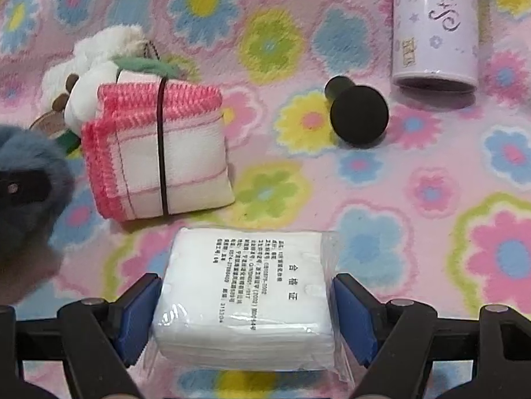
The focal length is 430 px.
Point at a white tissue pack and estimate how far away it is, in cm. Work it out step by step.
Position in the image: (246, 305)
Opposite edges: (160, 298), (329, 302)
Span in the image = √((329 − 160)² + (302 − 298)²) = 169 px
True span ≈ 5.0 cm
Depth = focal length × true span / span in the image = 430 × 5.0 / 169 = 12.7 cm
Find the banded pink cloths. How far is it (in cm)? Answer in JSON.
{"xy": [161, 160], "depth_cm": 22.3}
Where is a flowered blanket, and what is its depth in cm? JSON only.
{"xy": [499, 201], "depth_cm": 20.7}
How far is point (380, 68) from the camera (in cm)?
31.3
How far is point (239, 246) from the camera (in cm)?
14.0
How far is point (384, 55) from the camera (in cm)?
31.0
